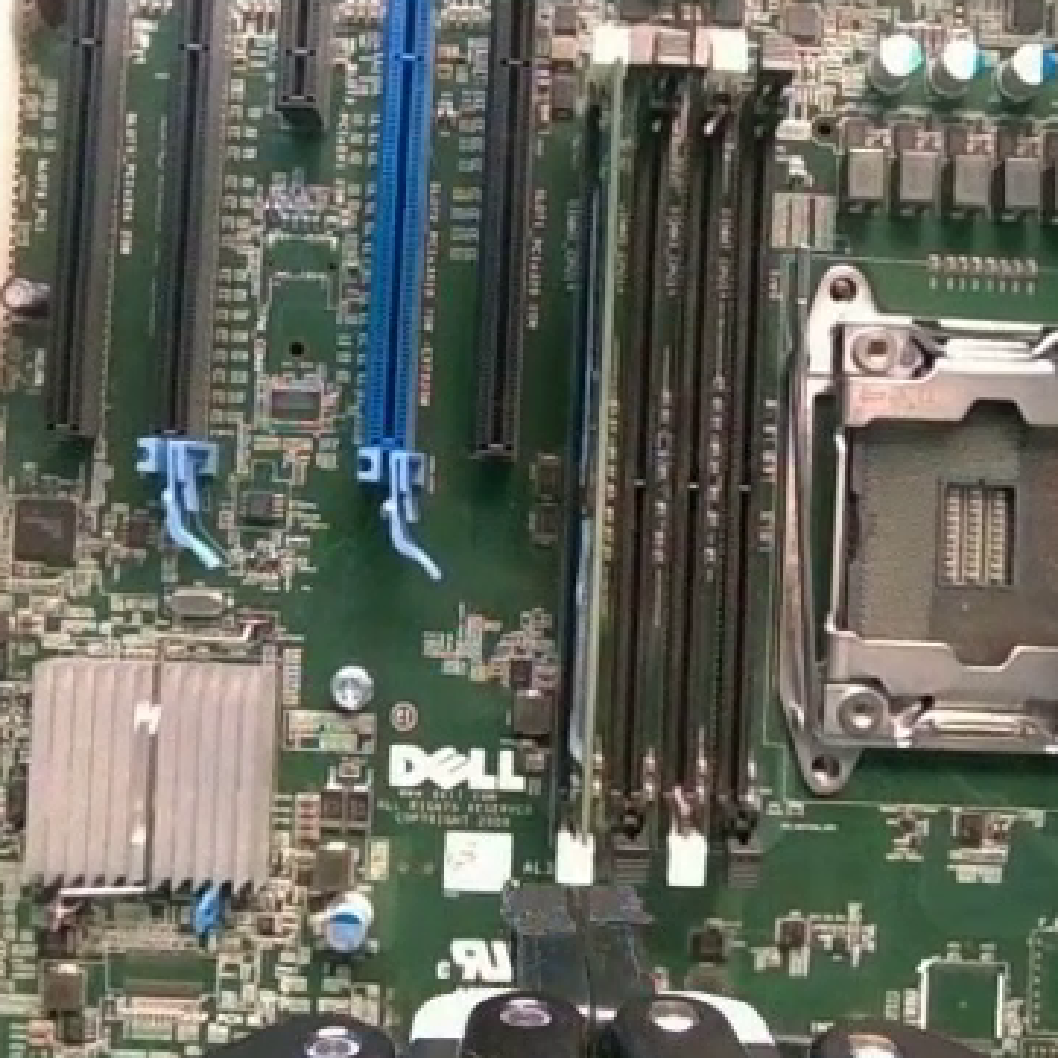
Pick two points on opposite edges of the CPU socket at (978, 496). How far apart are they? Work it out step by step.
Physical size: about 8.4 cm
Endpoints: (972, 752), (983, 322)
Apparent size = sqrt((983 - 972)^2 + (752 - 322)^2) = 430 px
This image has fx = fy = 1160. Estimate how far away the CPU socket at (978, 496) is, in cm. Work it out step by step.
Distance from the camera = focal length * physical size / apparent size = 1160 * 8.4 / 430 = 22.7 cm
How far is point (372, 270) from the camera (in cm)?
22.0
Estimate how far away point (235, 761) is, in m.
0.216
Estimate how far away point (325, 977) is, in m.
0.224
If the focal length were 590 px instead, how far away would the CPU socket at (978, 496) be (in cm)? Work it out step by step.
Distance from the camera = focal length * physical size / apparent size = 590 * 8.4 / 430 = 11.5 cm
